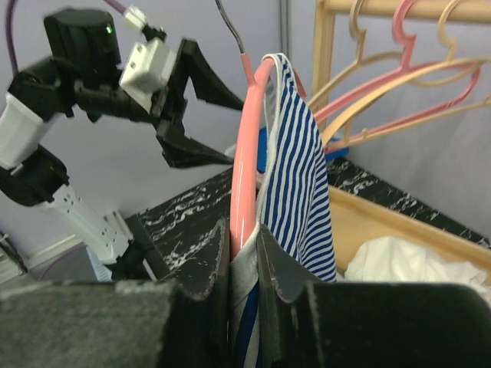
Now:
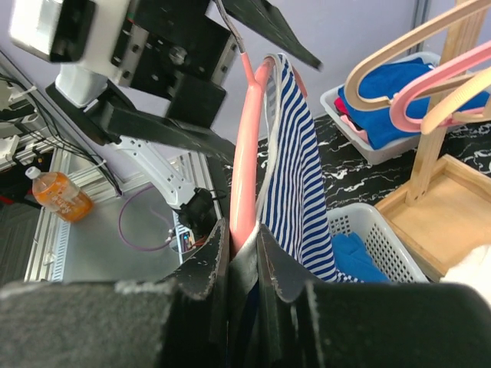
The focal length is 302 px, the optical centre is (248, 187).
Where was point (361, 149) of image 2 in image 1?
hidden
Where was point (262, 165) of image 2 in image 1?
[182, 217]
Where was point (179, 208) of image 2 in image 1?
[114, 261]
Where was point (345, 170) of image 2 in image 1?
hidden
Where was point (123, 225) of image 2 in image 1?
hidden
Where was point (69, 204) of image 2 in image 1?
out of view
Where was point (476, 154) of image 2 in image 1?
[344, 183]
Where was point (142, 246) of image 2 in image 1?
hidden
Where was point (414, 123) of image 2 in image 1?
hidden
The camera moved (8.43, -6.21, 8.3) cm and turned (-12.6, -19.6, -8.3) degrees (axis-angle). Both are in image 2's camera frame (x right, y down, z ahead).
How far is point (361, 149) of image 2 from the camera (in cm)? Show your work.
Same point in image 1: hidden, so can't triangulate
Depth ≈ 76.3 cm
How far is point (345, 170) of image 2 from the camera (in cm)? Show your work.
Same point in image 1: hidden, so can't triangulate
Depth ≈ 78.7 cm
